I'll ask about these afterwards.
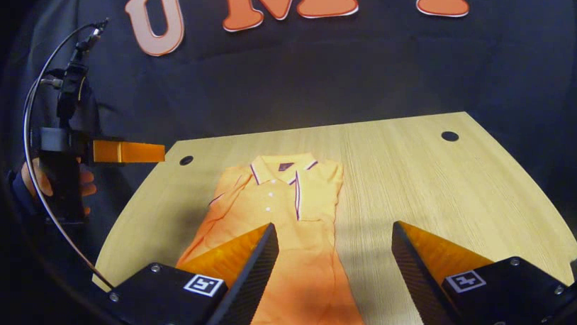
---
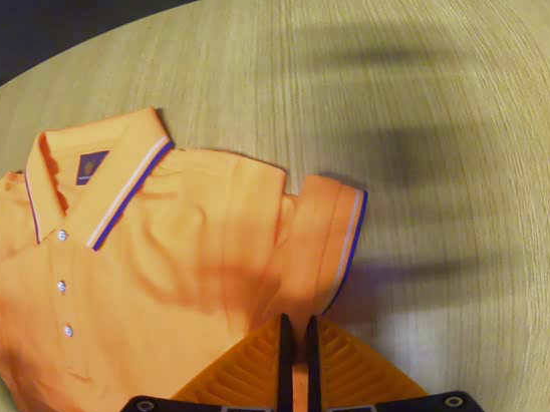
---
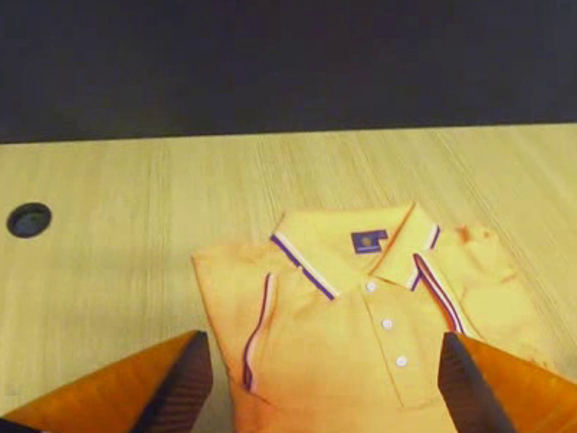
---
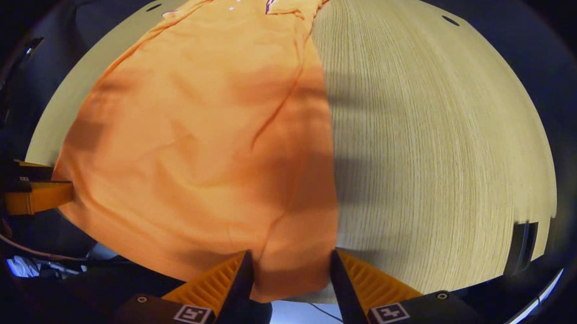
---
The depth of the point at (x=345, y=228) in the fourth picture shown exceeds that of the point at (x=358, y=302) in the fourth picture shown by 6.1 cm.
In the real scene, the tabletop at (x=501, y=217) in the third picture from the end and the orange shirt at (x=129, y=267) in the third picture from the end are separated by 23.9 cm, point to point.
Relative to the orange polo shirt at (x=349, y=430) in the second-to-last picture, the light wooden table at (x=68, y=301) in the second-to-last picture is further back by 7.8 cm.
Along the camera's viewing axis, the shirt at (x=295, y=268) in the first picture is 34.5 cm out.
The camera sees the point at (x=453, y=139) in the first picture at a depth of 49.7 cm.
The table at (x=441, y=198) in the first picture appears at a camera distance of 37.5 cm.
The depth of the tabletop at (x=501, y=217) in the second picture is 15.7 cm.
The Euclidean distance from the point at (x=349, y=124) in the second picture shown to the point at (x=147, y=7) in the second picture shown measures 27.8 cm.
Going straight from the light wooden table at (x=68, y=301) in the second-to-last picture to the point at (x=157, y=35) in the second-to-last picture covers 34.4 cm.
